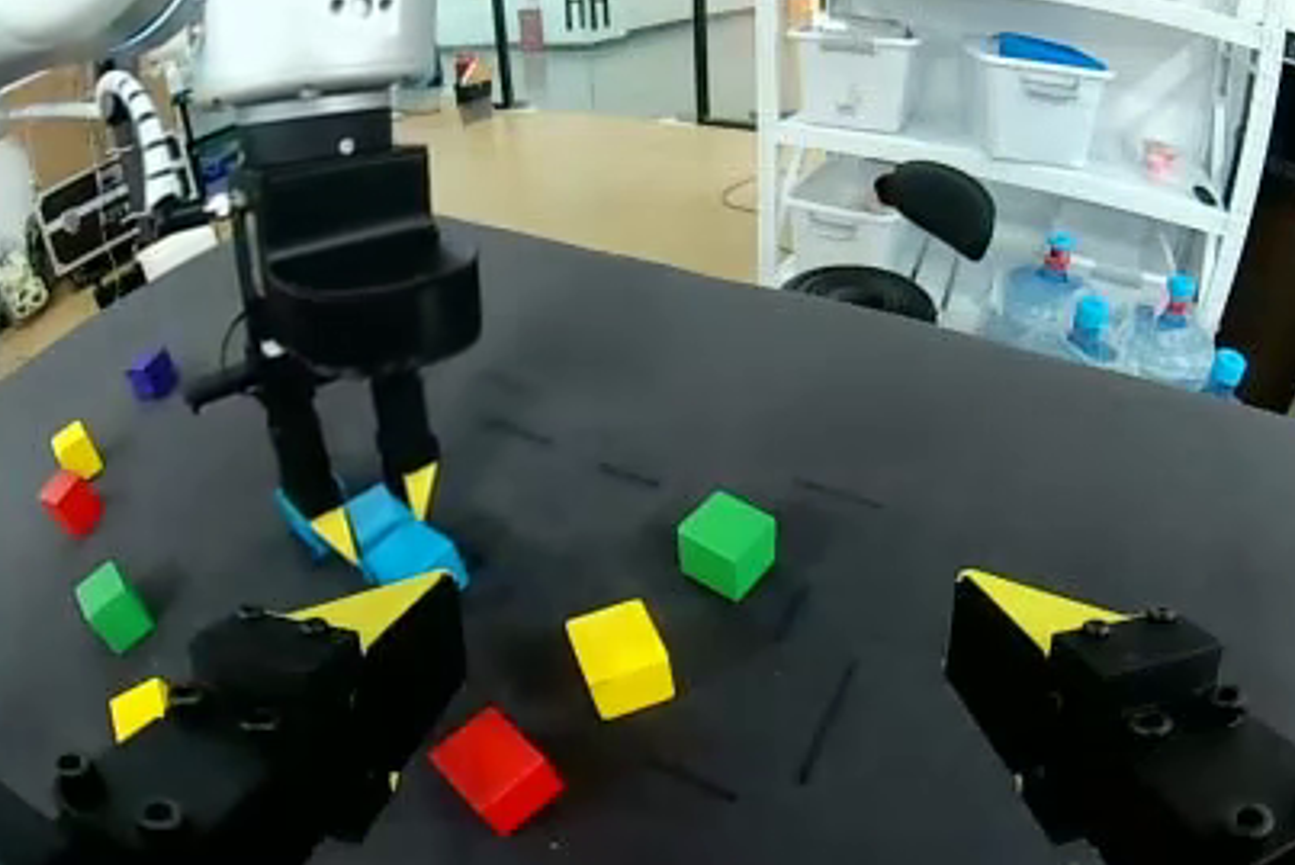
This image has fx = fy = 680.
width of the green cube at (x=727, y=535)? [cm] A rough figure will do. 4
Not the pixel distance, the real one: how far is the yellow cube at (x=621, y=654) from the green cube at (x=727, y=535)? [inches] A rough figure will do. 3
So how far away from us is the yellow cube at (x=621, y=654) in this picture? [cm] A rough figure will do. 22
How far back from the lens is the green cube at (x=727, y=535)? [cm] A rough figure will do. 27
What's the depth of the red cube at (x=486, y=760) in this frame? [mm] 181
